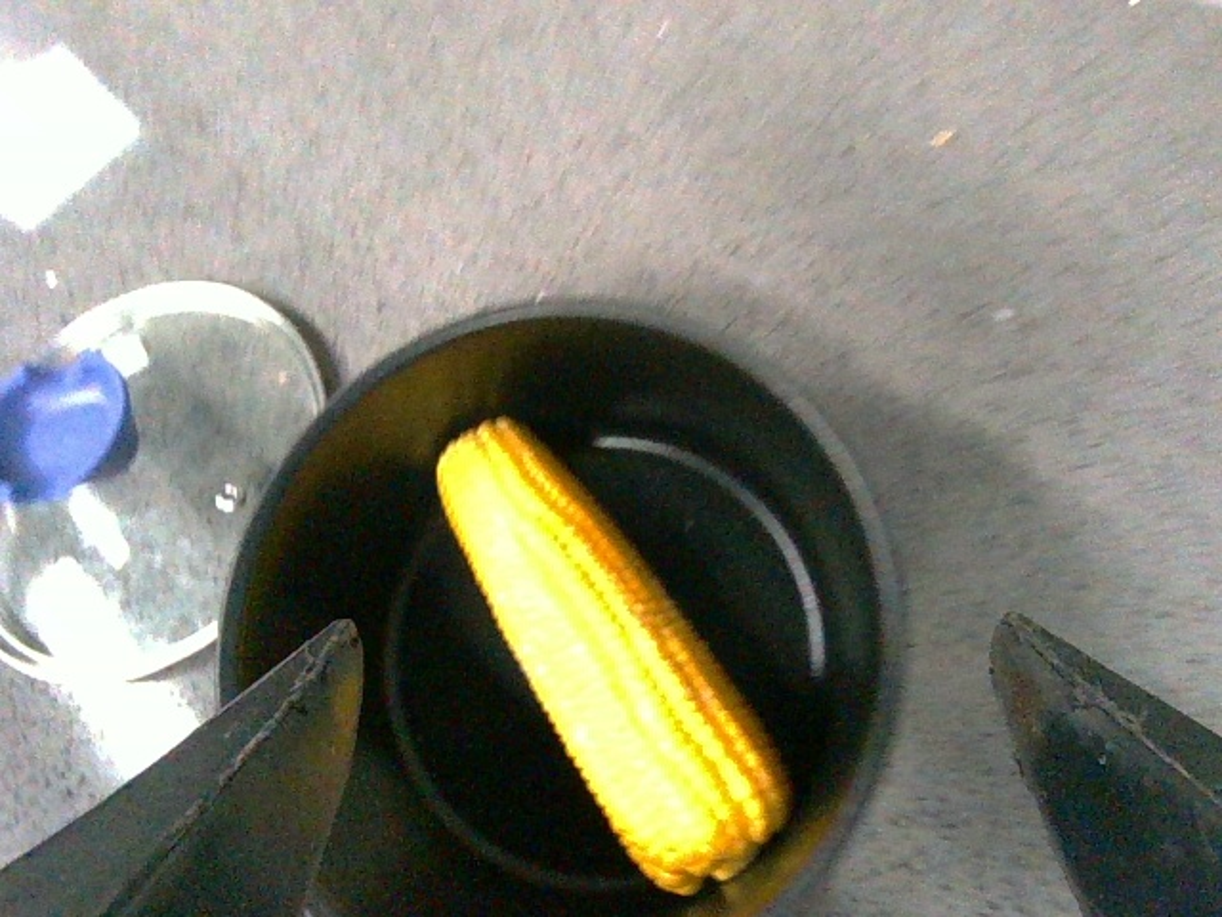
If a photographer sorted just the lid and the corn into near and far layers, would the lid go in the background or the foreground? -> The background
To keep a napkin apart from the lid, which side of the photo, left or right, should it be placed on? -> Right
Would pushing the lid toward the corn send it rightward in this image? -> Yes
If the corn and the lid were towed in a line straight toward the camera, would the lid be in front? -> No
